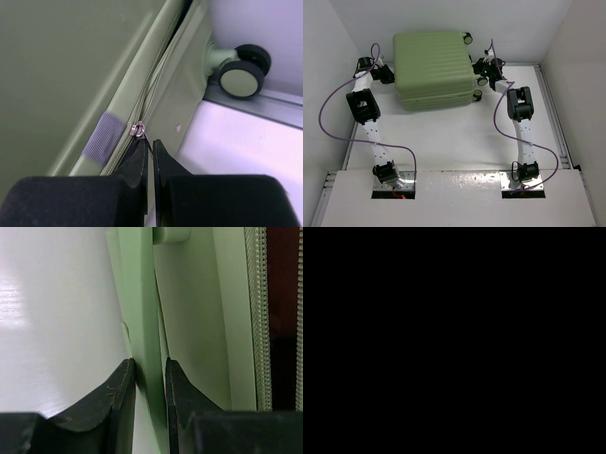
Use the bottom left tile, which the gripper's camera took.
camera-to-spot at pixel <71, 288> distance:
6.9 in.
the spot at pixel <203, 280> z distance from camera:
5.7 in.
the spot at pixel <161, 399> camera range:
5.4 in.
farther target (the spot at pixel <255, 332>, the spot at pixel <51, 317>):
The spot at pixel <51, 317>.
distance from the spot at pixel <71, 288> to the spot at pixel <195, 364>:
3.4 in.
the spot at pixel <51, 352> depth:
6.9 in.
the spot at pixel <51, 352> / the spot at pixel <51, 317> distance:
0.8 in.
